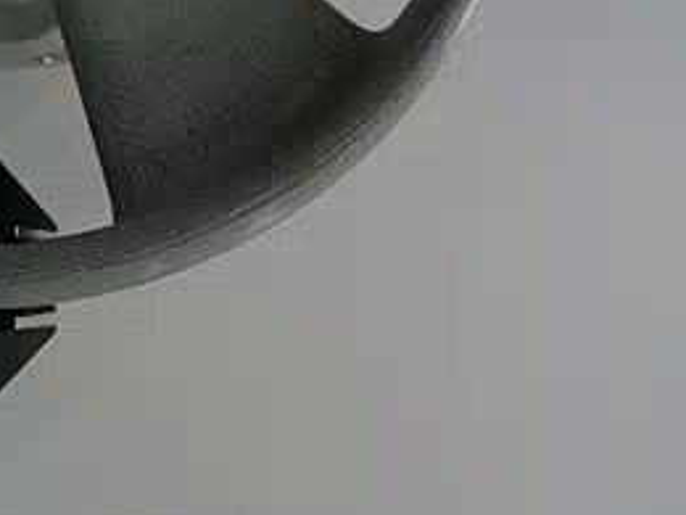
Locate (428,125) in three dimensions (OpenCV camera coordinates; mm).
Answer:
(52, -82, 367)

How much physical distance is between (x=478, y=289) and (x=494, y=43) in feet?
0.517

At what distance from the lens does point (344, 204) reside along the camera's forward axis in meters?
0.352

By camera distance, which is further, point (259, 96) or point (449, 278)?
point (449, 278)

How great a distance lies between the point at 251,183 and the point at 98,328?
0.231m

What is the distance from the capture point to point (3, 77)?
0.300m

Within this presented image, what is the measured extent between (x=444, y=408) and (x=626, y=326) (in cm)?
14.0

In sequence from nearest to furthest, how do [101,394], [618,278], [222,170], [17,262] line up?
[17,262], [222,170], [101,394], [618,278]

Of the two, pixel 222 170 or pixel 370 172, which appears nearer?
pixel 222 170

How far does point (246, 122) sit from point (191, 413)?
0.760ft

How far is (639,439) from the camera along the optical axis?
40.5 centimetres

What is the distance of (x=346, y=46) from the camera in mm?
159

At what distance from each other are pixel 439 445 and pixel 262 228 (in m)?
0.282

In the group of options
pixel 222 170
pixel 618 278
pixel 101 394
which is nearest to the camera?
pixel 222 170

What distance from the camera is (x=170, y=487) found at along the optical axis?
0.326m

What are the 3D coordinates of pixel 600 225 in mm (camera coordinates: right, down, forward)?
(170, -21, 398)

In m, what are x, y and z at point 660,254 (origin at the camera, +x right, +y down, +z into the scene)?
(0.215, -0.001, 0.410)

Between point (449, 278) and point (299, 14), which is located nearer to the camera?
point (299, 14)

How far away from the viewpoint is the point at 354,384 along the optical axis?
13.94 inches

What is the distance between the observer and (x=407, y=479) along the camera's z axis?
14.30 inches

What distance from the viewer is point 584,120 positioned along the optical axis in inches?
15.59

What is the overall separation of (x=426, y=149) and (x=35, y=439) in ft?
0.954

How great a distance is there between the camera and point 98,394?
1.032 ft
